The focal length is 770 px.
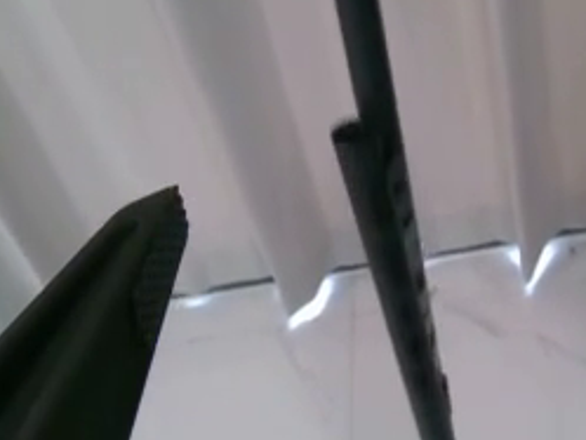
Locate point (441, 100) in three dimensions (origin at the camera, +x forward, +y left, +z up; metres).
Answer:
(1.207, -0.237, 0.193)

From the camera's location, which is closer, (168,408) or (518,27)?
(518,27)

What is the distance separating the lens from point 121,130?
1.28m

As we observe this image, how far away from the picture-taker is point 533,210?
4.024 feet

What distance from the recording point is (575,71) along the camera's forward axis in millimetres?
1152

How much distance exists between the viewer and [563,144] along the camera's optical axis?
4.058ft

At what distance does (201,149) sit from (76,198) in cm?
26.6

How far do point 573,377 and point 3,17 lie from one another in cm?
100.3

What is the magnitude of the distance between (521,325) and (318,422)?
36.7cm

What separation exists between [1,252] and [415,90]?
742 mm

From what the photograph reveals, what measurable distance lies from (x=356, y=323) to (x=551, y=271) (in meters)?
0.36

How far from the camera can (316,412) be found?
121.3 cm

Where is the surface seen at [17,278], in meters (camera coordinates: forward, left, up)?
(1.400, 0.468, -0.102)

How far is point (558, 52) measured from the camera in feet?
3.73

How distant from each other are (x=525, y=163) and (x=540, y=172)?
2.32 inches

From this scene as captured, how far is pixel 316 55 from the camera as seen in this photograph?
1.19 metres

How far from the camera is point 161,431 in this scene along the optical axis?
1.27 meters

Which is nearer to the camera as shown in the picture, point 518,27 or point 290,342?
point 518,27

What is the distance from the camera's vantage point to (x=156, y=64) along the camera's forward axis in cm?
117.0

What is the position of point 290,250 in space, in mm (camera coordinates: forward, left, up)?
(1320, 2, -53)
